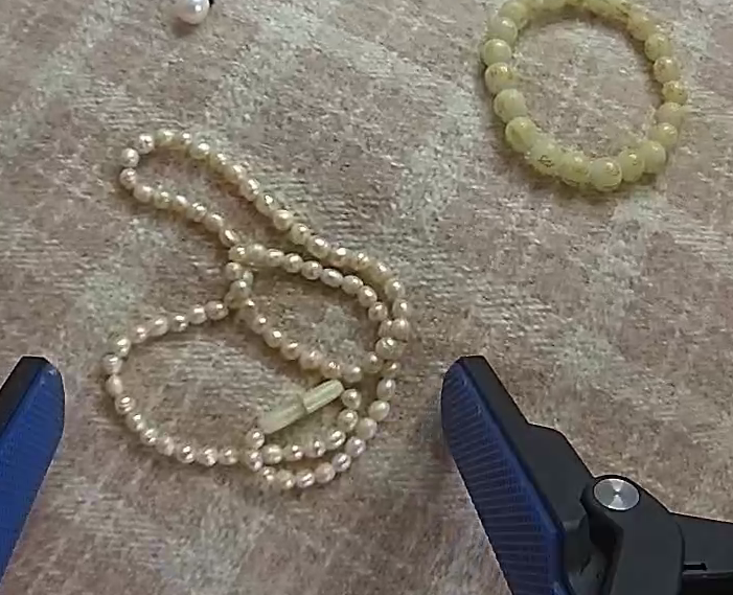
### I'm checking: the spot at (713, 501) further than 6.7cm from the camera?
yes

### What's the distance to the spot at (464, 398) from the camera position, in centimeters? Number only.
11.4

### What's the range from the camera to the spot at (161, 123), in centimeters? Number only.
13.8

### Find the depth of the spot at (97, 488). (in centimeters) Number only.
12.1

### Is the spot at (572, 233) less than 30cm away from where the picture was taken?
yes

